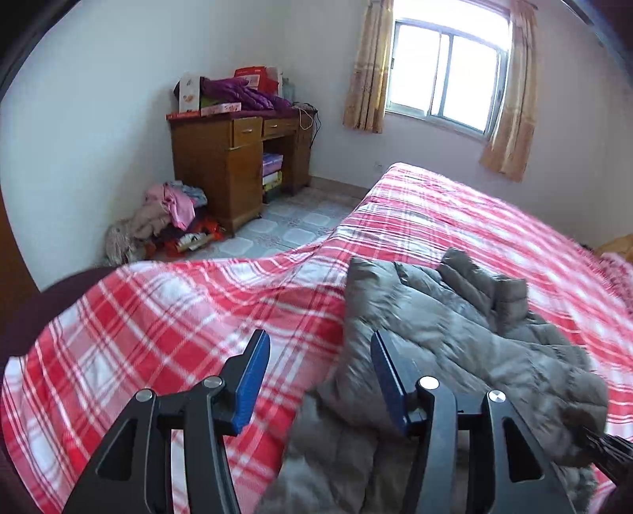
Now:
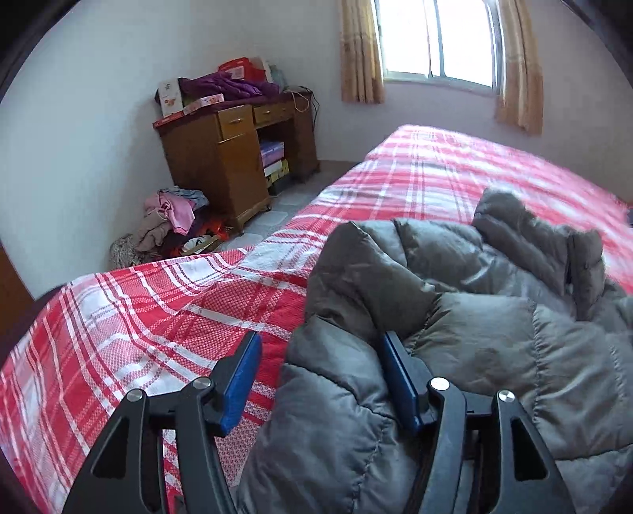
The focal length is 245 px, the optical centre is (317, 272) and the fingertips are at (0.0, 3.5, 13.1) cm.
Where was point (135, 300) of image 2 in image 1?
[209, 291]
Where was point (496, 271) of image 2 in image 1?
[445, 296]
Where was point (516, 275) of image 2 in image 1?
[457, 300]
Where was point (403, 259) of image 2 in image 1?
[398, 284]
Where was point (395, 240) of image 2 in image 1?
[394, 273]
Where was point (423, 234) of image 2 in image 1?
[410, 271]
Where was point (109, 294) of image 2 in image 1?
[186, 283]
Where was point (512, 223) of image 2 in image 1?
[461, 270]
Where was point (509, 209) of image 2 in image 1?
[460, 262]
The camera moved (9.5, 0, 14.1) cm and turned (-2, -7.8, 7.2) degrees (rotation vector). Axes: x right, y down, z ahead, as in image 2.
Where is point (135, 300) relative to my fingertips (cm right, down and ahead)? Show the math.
Same point in image 1: (209, 291)
Lens distortion: too large to triangulate
Depth ~ 22.1 cm
Right of the camera ~ -20.6 cm
Down from the camera ~ 3.2 cm
Offset = (right, down, depth) - fingertips = (-20.6, 3.2, 22.1) - (0.0, 3.5, 13.1) = (-20.6, -0.3, 9.0) cm
Between the fingers? no
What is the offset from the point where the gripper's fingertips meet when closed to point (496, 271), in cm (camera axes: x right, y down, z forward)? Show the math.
Same point in image 1: (445, 296)
Lens distortion: too large to triangulate
Depth ~ 14.7 cm
Right of the camera ~ 13.4 cm
Down from the camera ~ -0.1 cm
Offset = (right, down, depth) - fingertips = (13.4, -0.1, 14.7) - (0.0, 3.5, 13.1) = (13.4, -3.6, 1.6) cm
Between the fingers? no
